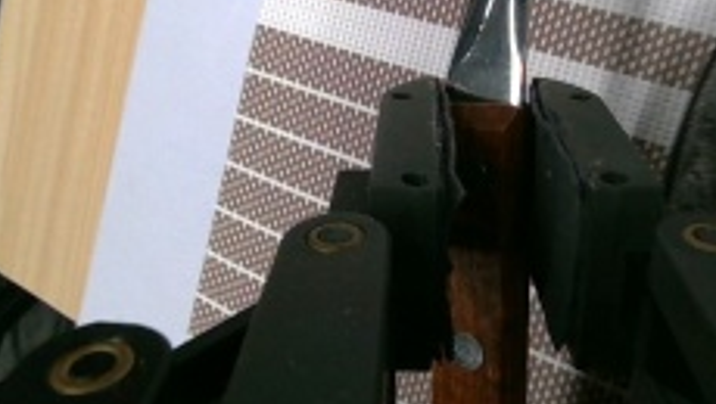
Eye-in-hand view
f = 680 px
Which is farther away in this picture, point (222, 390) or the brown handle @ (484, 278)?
the brown handle @ (484, 278)
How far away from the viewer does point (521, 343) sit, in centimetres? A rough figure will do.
10 cm
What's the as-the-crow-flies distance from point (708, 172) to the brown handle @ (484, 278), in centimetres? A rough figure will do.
4 cm
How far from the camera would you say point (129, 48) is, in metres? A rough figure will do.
0.22 m
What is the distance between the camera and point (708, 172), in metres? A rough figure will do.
0.10 m
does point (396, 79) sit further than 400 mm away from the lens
no
